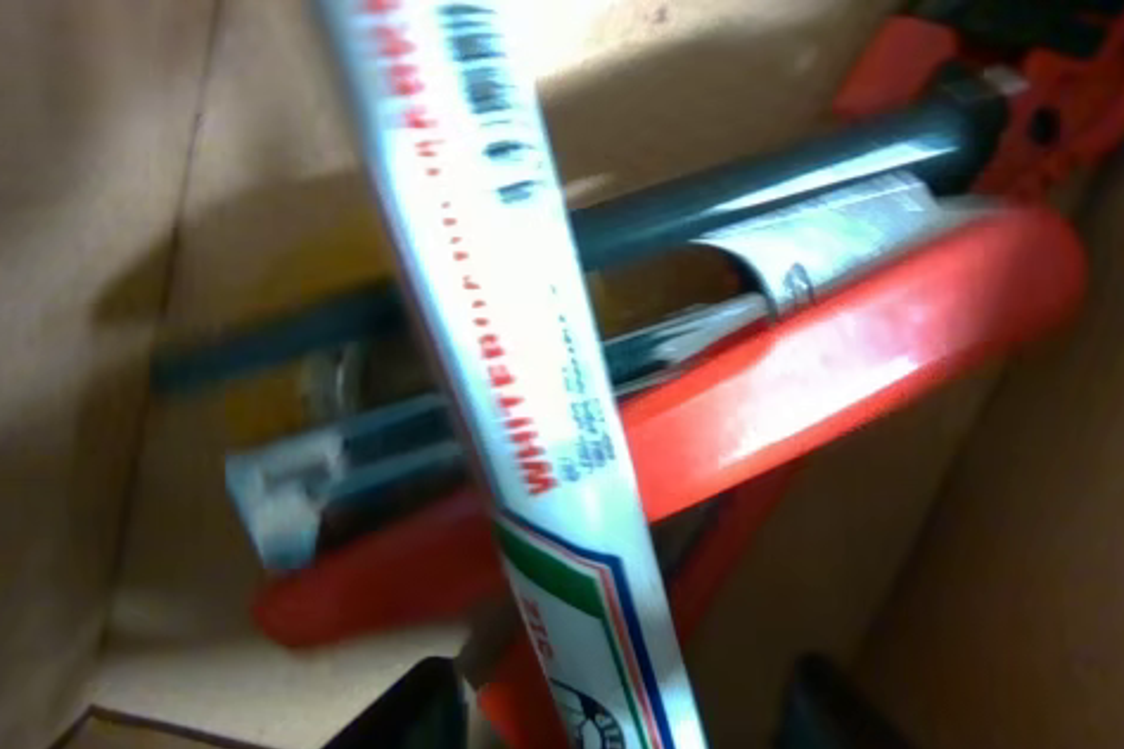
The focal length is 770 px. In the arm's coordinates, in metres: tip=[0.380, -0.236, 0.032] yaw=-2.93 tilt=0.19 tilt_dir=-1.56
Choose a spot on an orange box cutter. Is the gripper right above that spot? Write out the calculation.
Orange box cutter: at (975, 292)
Where the gripper would land: (602, 700)
Error right in the image ≈ 0.046 m
Error up in the image ≈ 0.049 m
Image right, in the arm's axes = (cos(yaw), sin(yaw)) = (cos(-2.93), sin(-2.93)) = (-0.978, -0.210)
Image up, in the arm's axes = (-sin(yaw), cos(yaw)) = (0.210, -0.978)
Move = error right * image right + error up * image up = 0.046 * (-0.978, -0.210) + 0.049 * (0.210, -0.978) = (-0.035, -0.058) m
New position = tip + move = (0.380, -0.236) + (-0.035, -0.058) = (0.345, -0.294) m
Length of the move = sqrt((-0.035)^2 + (-0.058)^2) = 0.068 m
Lined up (within 0.02 m)? 0.068 >= 0.02, so no
